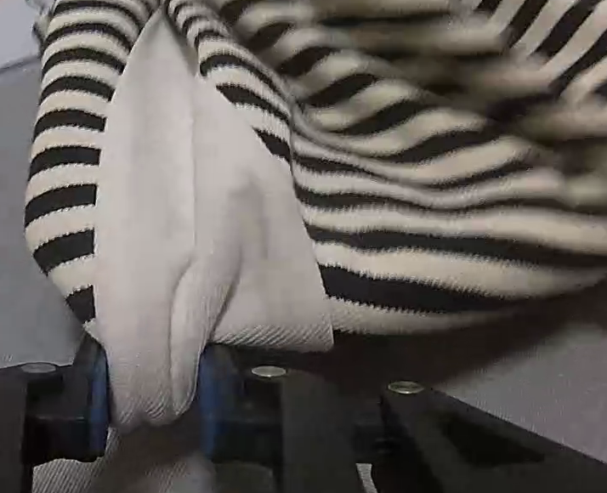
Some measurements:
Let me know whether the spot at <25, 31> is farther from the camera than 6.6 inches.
Yes.
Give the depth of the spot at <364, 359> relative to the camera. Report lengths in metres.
About 0.208 metres.
